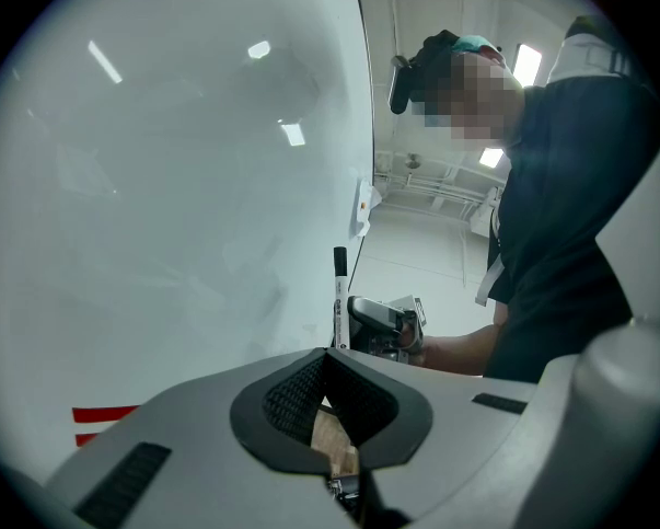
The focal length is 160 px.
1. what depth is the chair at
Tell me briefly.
I don't see the chair anywhere in the frame.
